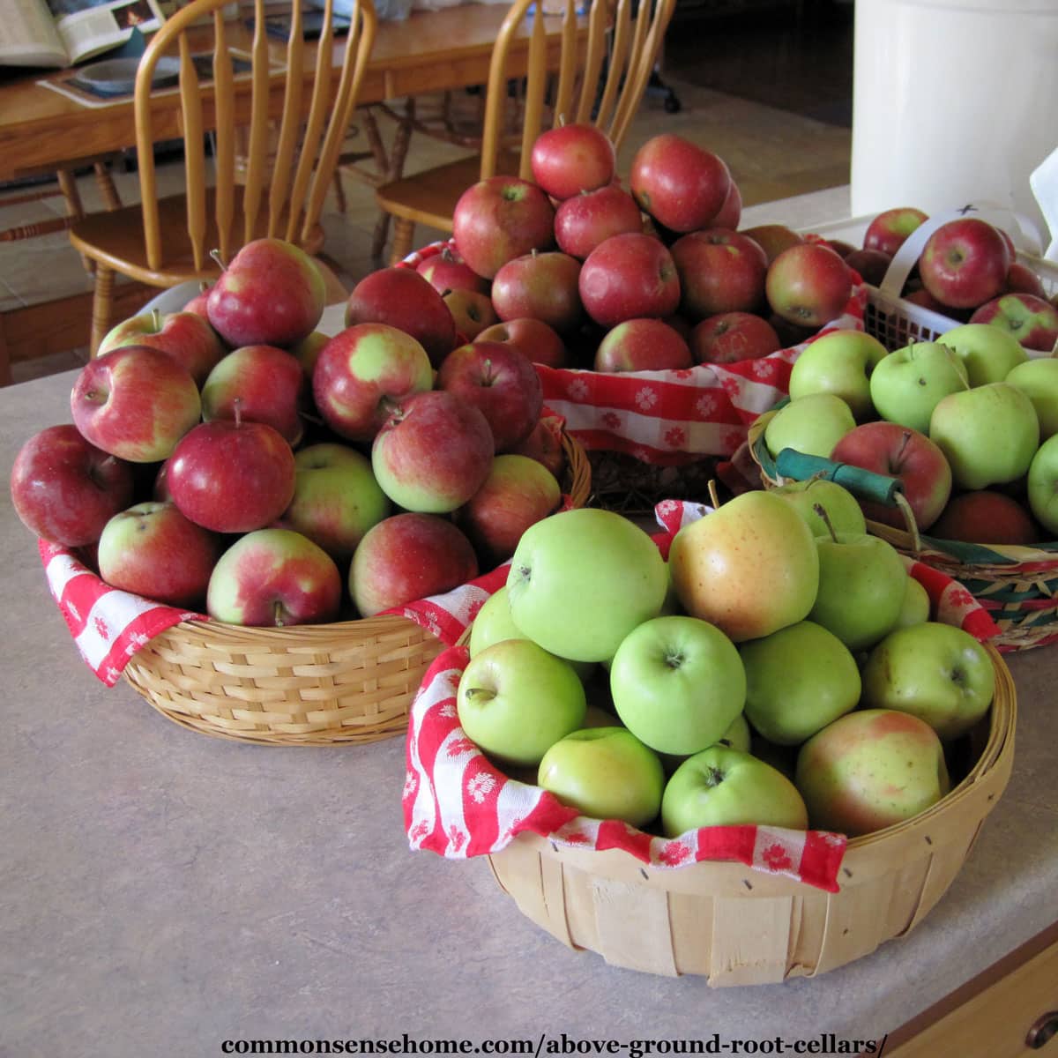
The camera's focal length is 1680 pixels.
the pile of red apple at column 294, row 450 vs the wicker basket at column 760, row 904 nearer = wicker basket
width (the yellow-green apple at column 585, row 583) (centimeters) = 8.4
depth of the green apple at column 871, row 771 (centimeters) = 84.9
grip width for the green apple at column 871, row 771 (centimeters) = 7.6
